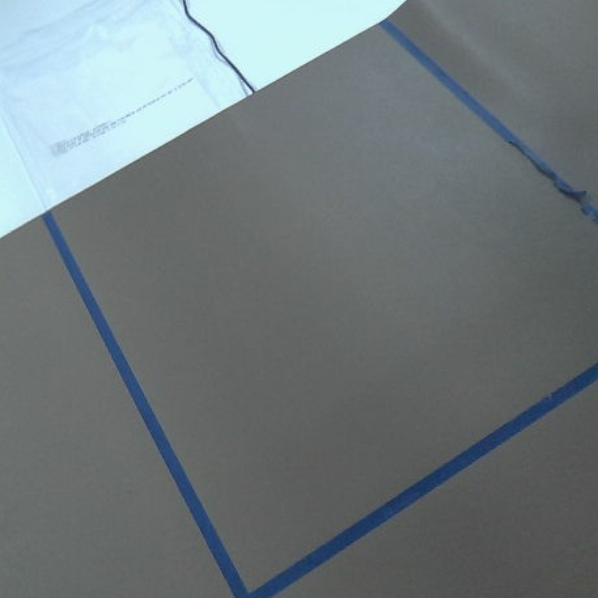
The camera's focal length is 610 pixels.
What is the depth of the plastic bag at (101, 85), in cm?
82.1
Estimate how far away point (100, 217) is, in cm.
58.9
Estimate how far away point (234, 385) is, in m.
0.496
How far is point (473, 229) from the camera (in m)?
0.521
